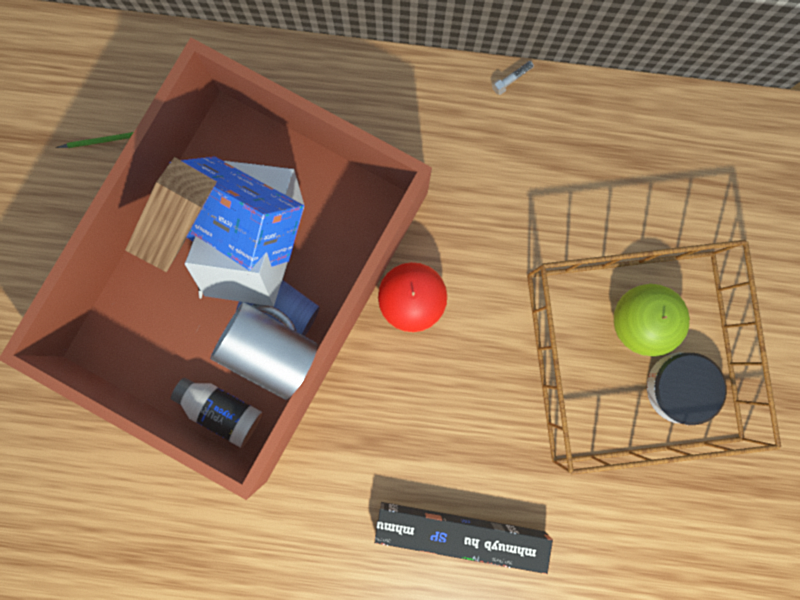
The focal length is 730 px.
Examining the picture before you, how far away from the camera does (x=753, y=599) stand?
2.844ft

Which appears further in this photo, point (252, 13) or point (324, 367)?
point (252, 13)

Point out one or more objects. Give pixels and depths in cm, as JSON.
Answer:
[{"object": "bottle", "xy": [217, 410], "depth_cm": 83.5}, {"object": "mug", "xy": [265, 349], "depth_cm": 74.2}]

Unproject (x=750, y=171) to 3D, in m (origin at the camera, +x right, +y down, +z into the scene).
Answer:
(0.435, -0.160, 0.912)

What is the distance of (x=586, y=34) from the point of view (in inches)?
48.78

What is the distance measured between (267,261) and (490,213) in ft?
0.962

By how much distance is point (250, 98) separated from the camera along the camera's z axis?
2.857ft

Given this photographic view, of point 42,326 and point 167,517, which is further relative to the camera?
point 167,517

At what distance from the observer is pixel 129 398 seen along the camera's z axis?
0.859 metres

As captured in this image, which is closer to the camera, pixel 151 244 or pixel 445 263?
pixel 151 244

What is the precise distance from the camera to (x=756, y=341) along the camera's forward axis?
0.894m

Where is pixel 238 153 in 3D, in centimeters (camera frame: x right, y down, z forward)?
(-20.0, -18.1, 90.9)

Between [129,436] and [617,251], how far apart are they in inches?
24.92

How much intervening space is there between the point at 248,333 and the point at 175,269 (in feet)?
0.695

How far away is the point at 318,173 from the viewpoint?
0.907 m

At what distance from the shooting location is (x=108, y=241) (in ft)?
2.759

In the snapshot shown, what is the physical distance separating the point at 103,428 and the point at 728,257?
78.8cm

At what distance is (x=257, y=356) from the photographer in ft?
2.429
